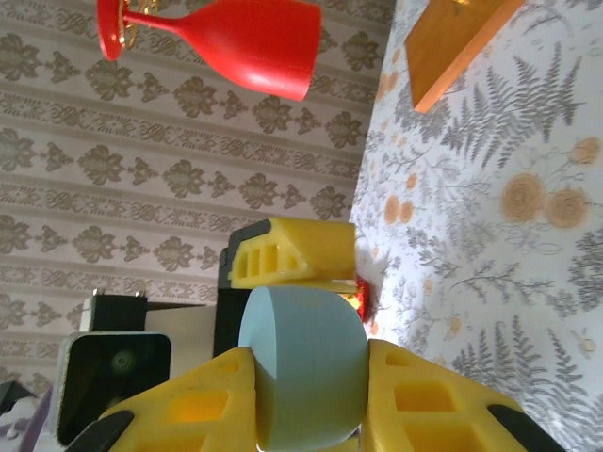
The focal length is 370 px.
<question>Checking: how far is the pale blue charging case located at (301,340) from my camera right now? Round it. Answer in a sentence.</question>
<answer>The pale blue charging case located at (301,340) sits 8 centimeters from the camera.</answer>
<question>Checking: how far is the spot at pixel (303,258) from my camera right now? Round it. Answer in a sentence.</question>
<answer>The spot at pixel (303,258) sits 12 centimeters from the camera.</answer>
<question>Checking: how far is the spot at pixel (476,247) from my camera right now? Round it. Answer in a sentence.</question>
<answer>The spot at pixel (476,247) sits 33 centimeters from the camera.</answer>
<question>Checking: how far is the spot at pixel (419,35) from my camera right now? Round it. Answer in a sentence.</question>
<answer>The spot at pixel (419,35) sits 45 centimeters from the camera.</answer>
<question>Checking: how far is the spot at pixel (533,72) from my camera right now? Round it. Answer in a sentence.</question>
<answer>The spot at pixel (533,72) sits 30 centimeters from the camera.</answer>
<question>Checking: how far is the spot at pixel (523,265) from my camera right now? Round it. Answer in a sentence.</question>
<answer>The spot at pixel (523,265) sits 28 centimeters from the camera.</answer>
